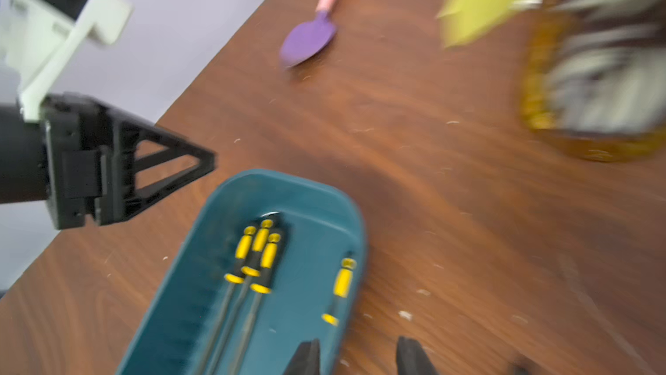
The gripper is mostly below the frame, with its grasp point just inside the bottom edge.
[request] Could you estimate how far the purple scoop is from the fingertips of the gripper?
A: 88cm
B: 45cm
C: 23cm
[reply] B
